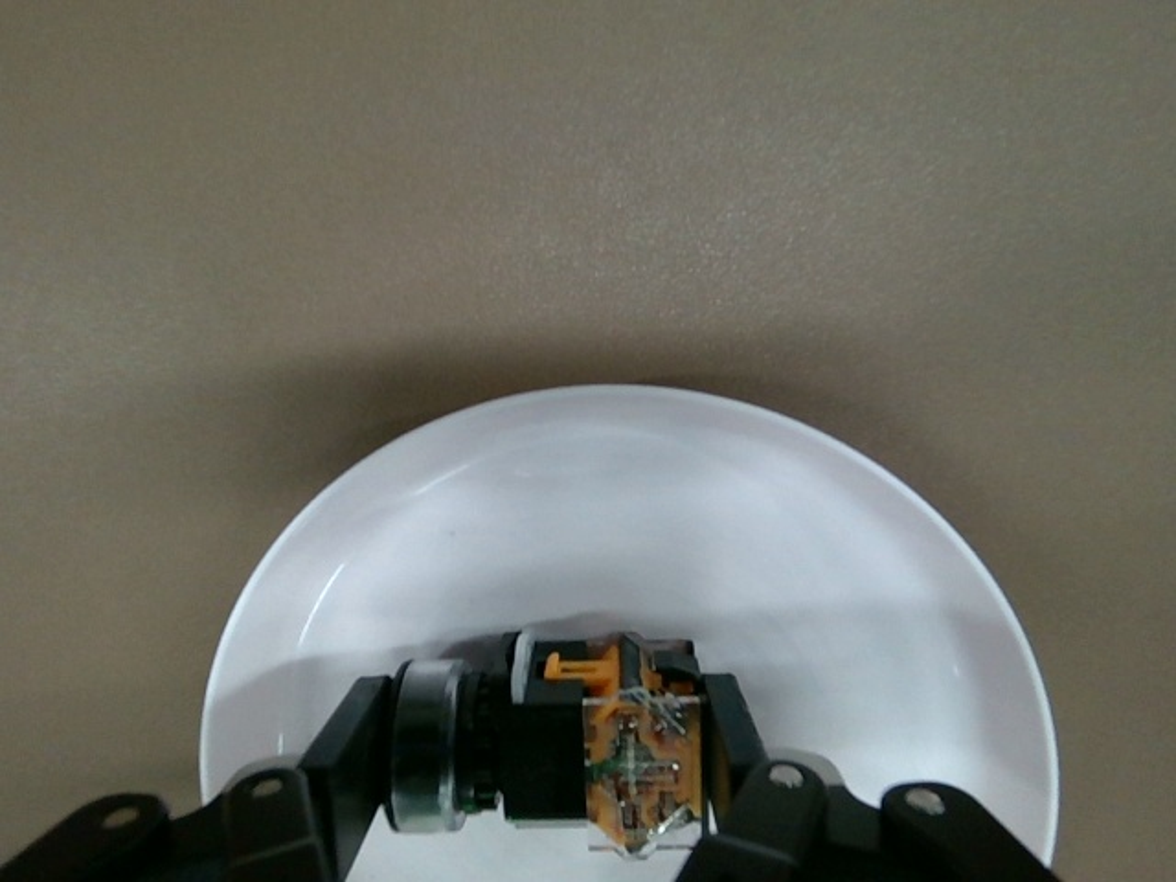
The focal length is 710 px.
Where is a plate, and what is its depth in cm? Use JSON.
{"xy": [581, 509], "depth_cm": 15.8}
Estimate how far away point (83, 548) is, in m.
0.171
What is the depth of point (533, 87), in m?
0.149
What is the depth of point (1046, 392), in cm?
15.4
